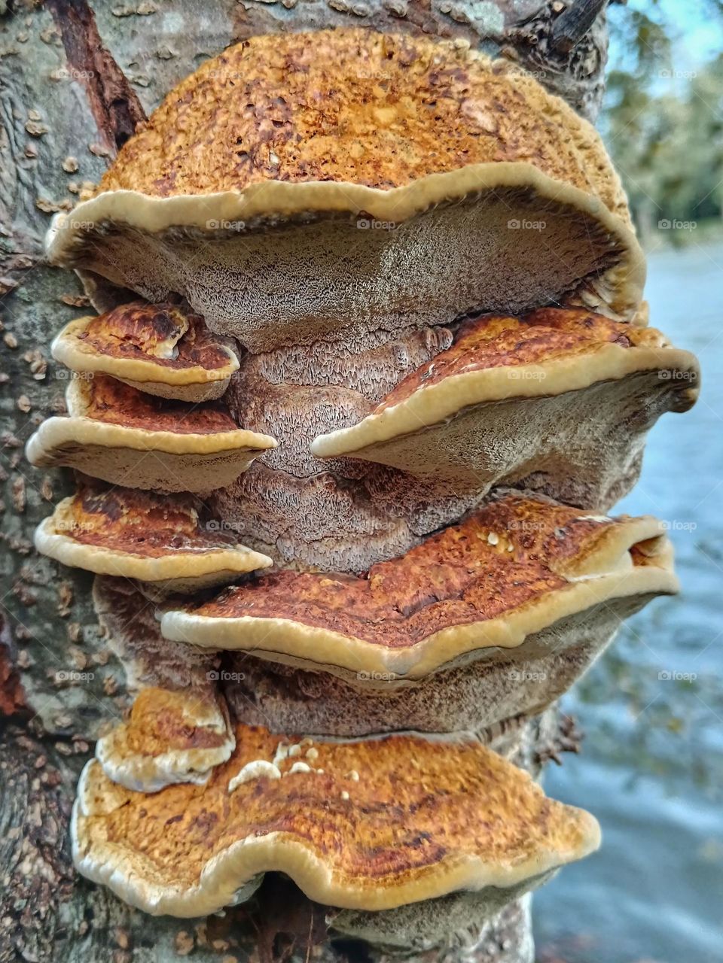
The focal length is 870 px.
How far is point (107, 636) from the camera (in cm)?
31.4
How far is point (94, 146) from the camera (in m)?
0.281
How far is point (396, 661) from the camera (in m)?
0.245
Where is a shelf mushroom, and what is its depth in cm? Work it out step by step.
Location: (351, 386)
Opposite edges: (330, 918), (385, 36)
Size in pixels = √((385 − 330)² + (918 − 36)²) = 884 px
Actual size ≈ 27.4 cm
Depth = focal length × actual size / size in pixels = 870 × 27.4 / 884 = 27.0 cm
